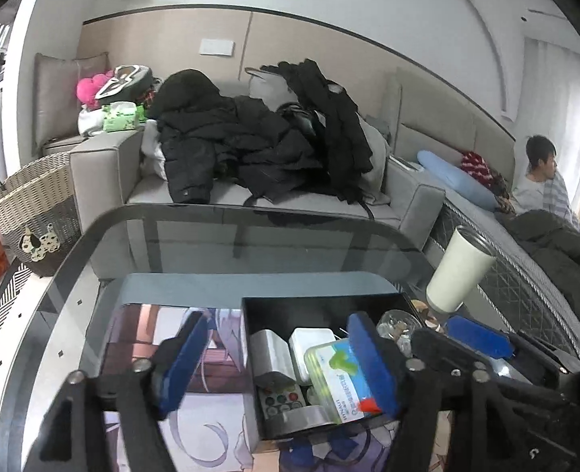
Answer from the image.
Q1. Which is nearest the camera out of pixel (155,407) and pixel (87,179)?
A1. pixel (155,407)

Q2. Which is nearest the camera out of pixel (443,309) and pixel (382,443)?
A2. pixel (382,443)

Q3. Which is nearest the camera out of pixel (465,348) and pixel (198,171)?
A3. pixel (465,348)

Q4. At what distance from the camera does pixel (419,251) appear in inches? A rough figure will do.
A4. 20 inches

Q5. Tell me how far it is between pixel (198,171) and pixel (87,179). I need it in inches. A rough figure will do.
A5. 14 inches

